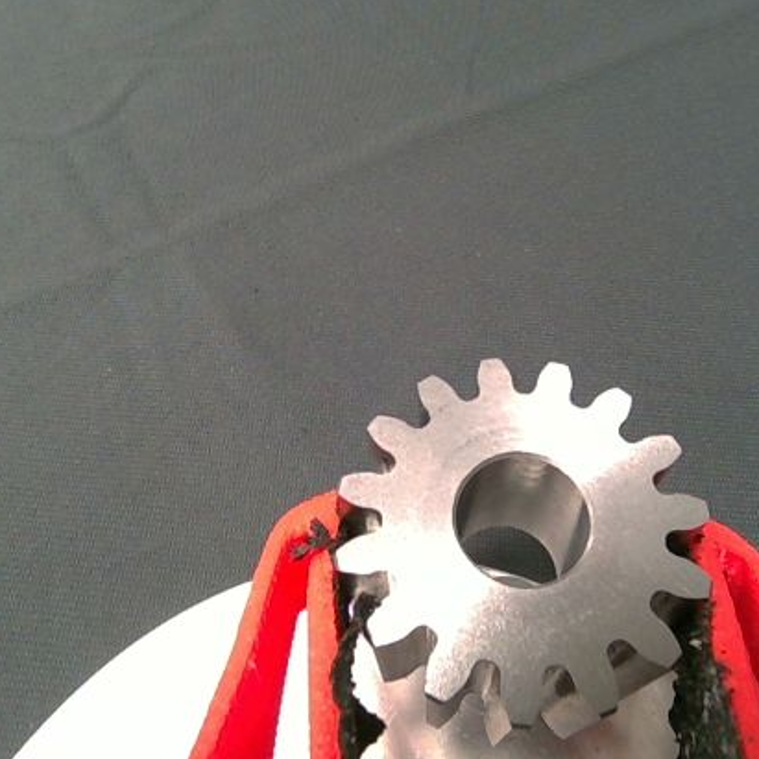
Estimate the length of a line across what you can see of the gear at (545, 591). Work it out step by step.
Real span ≈ 3.8 cm
Edge pixels: (467, 401), (597, 719)
Span in pixels = √((597 − 467)² + (719 − 401)²) = 344 px
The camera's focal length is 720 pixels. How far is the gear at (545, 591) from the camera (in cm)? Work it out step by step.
Distance = focal length × real span ÷ span in pixels = 720 × 3.8 ÷ 344 = 8.0 cm
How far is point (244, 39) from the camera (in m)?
0.220
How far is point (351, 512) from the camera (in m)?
0.084
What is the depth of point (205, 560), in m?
0.140
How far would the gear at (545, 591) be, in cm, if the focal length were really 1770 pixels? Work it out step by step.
Distance = focal length × real span ÷ span in pixels = 1770 × 3.8 ÷ 344 = 19.6 cm
